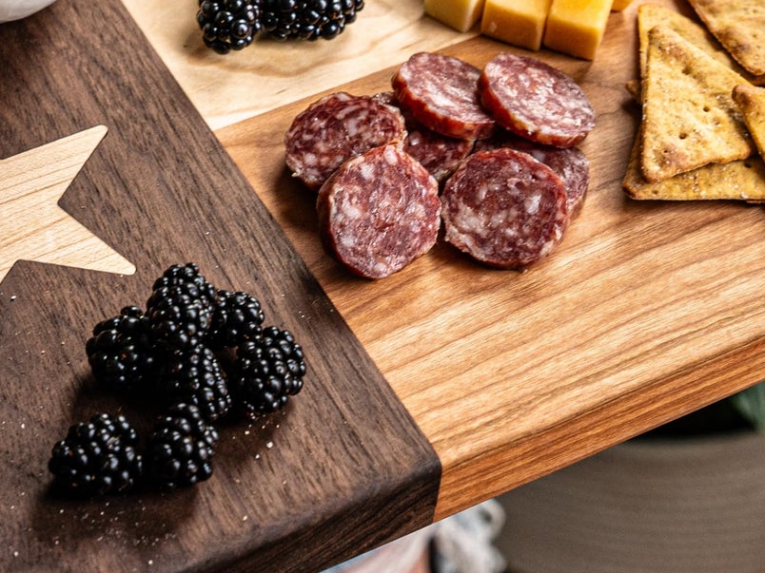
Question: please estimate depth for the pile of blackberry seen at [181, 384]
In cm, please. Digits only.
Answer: 60.6

